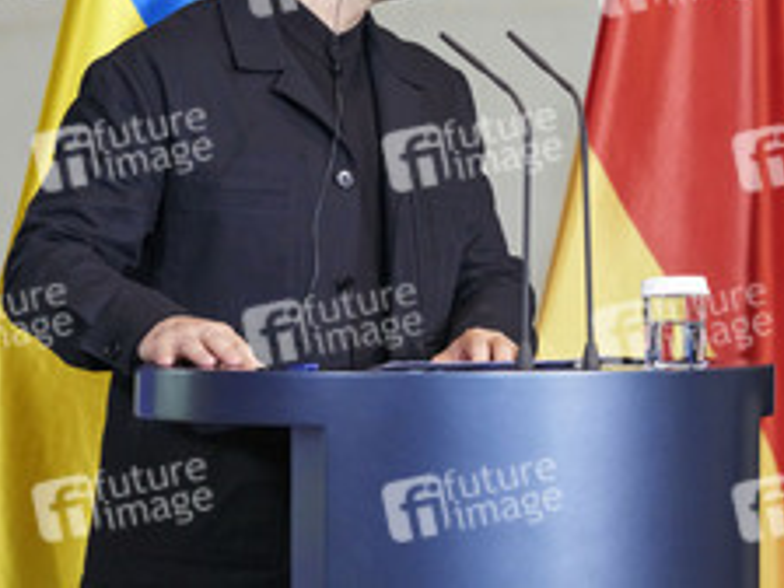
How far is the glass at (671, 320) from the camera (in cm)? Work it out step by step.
Edge pixels: (675, 275), (675, 365)
True span ≈ 9.6 cm
Apparent span = 365 − 275 = 90 px
Focal length ≈ 4550 px
Distance = focal length × true span / apparent span = 4550 × 9.6 / 90 = 485.3 cm
